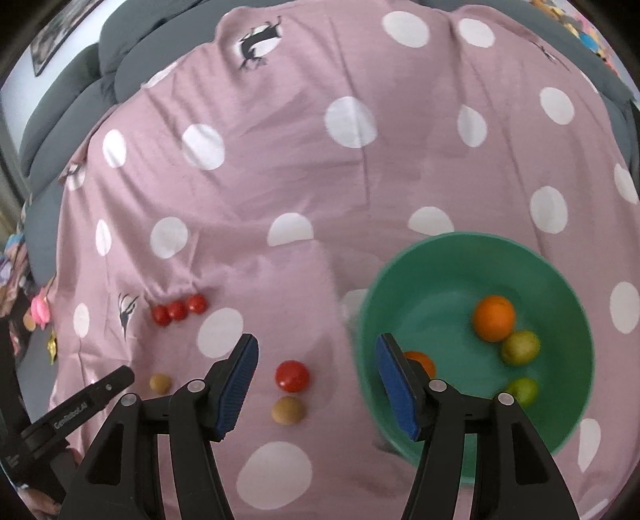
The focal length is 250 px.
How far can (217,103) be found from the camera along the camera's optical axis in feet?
0.794

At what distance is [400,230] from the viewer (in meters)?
0.315

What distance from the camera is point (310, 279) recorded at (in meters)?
0.279

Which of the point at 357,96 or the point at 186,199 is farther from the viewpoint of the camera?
the point at 186,199

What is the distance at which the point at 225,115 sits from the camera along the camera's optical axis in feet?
0.822

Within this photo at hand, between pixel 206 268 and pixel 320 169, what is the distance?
0.660 feet

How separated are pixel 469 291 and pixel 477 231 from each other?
12.6 centimetres

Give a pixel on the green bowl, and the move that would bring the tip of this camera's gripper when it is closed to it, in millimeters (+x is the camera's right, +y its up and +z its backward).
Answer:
(447,275), offset (126, 35, -91)

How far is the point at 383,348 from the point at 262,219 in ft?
0.974

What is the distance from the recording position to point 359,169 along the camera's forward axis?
306 millimetres

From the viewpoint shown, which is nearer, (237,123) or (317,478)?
(317,478)

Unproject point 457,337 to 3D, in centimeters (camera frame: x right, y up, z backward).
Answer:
(13.6, -6.2, -21.0)

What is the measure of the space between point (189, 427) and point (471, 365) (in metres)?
0.229

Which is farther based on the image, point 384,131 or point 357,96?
point 384,131

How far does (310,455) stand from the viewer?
163mm

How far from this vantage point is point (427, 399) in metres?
0.070

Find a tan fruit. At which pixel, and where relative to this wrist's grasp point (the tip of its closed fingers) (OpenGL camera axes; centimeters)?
[287, 410], offset (-2.8, -7.9, -5.6)

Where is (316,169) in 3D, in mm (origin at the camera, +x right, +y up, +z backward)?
(-3, 137, -304)

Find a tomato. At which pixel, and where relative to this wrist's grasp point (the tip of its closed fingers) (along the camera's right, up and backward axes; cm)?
(291, 375), offset (-2.4, -5.2, -7.2)

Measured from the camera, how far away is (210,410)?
0.063 metres
